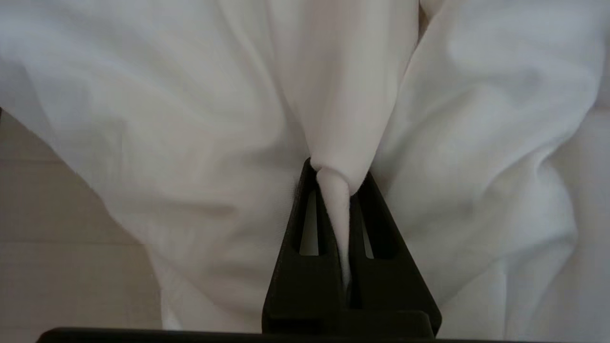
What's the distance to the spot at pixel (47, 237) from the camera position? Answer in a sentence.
The spot at pixel (47, 237) is at a depth of 73.1 cm.
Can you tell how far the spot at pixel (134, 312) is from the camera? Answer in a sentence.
In camera coordinates, the spot at pixel (134, 312) has a depth of 71.4 cm.
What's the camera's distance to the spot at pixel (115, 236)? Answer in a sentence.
The spot at pixel (115, 236) is at a depth of 73.5 cm.
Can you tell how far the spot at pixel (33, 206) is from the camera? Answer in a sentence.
Relative to the camera, the spot at pixel (33, 206) sits at a depth of 73.9 cm.
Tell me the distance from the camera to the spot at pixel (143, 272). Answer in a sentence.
From the viewpoint of this photo, the spot at pixel (143, 272) is 72.8 cm away.
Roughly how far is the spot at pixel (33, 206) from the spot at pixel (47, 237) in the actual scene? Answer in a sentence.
A straight line from the spot at pixel (33, 206) to the spot at pixel (47, 237) would be 8.3 cm long.
